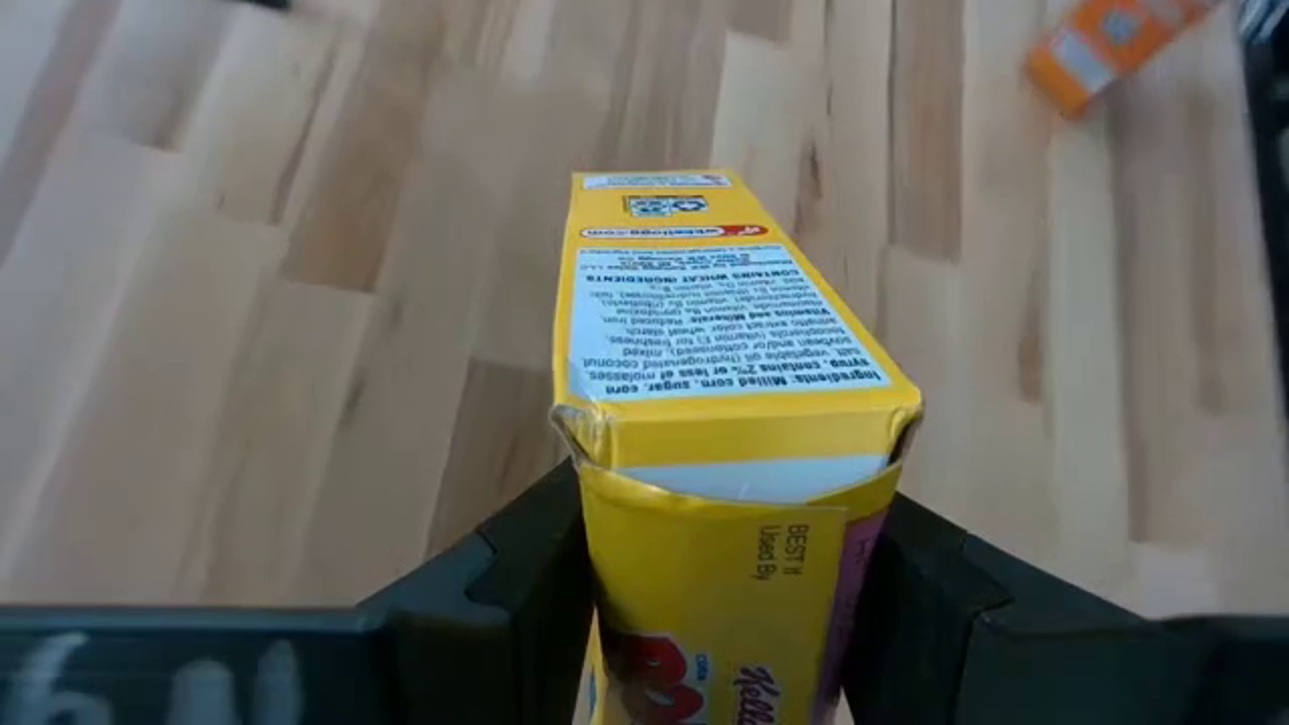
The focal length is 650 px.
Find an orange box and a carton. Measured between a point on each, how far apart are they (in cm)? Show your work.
Orange box: at (1112, 33), depth ≈ 31.5 cm
Carton: at (736, 413), depth ≈ 6.5 cm
Offset in the image plane ≈ 27.5 cm
Depth offset = 31.5 - 6.5 = 25.0 cm
Straight-line distance = sqrt(offset in the image plane^2 + depth offset^2) = sqrt(27.5^2 + 25.0^2) = 37.2 cm
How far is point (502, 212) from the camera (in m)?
0.287
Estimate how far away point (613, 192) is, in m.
0.141
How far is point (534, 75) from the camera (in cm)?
30.7
